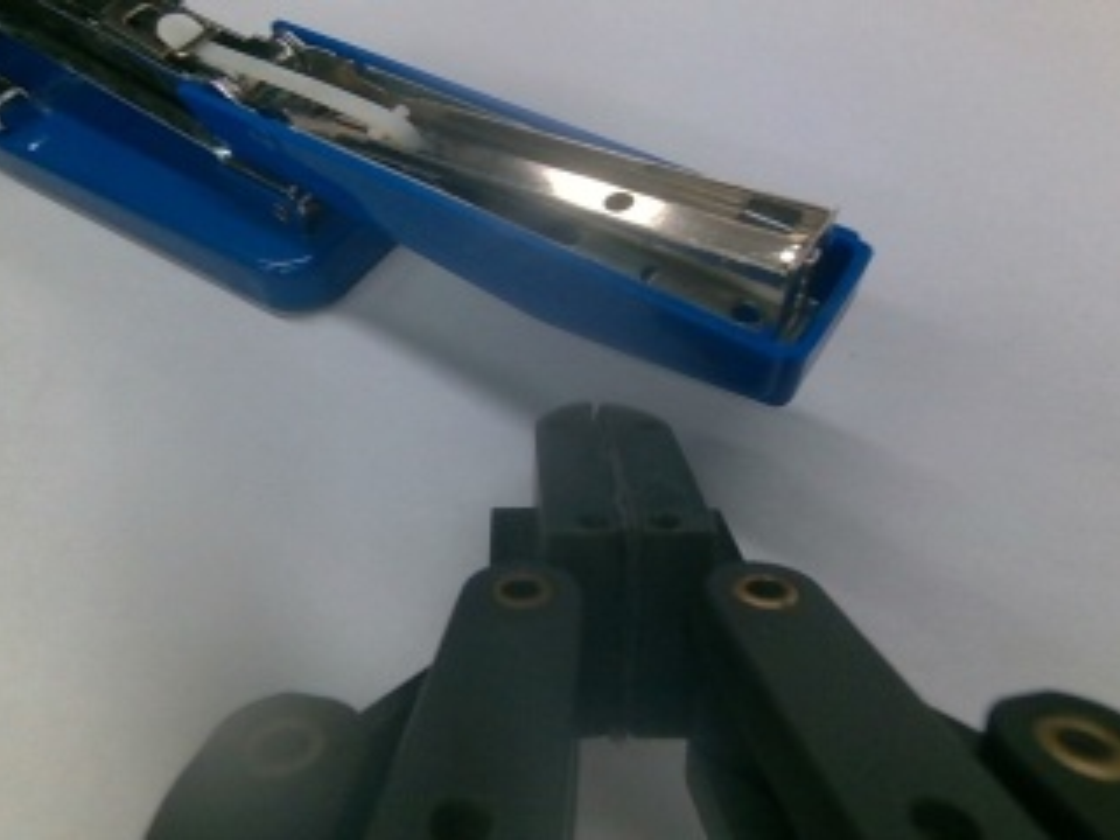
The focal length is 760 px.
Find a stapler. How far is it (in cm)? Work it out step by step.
Pixel: (285, 155)
Edges: (267, 307), (356, 49)
Apparent size = sqrt((356 - 267)^2 + (307 - 49)^2) = 273 px
Physical size: about 4.8 cm
Distance = focal length * physical size / apparent size = 760 * 4.8 / 273 = 13.4 cm
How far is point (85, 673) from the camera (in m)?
0.108
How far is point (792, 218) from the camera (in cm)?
9.4
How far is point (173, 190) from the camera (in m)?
0.146
